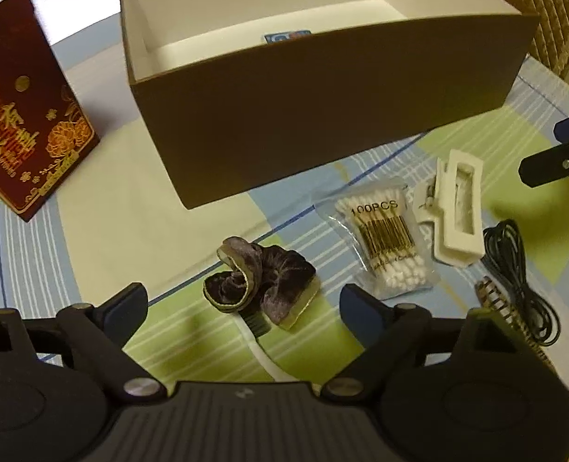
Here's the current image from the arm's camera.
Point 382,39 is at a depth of 17.5 centimetres.
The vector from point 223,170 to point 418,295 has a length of 15.5 centimetres.
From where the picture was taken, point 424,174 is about 26.2 centimetres away.
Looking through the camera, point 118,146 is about 28.0 centimetres away.
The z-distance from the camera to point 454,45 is 19.8 centimetres.
